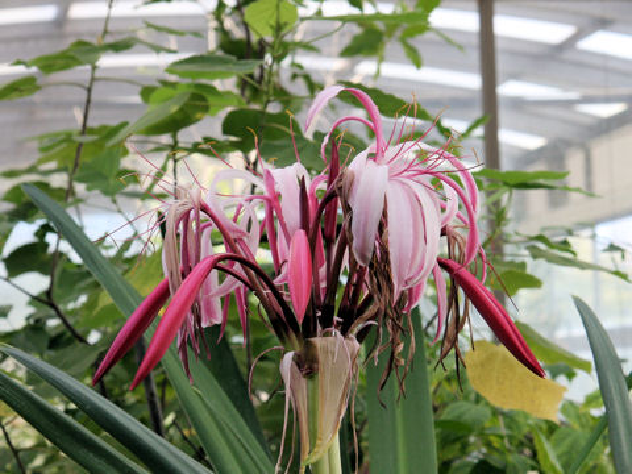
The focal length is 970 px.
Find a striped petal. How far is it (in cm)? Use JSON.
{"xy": [368, 208], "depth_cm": 59.6}
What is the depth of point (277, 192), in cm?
72.2
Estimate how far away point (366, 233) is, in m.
0.59
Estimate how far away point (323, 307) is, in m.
0.66
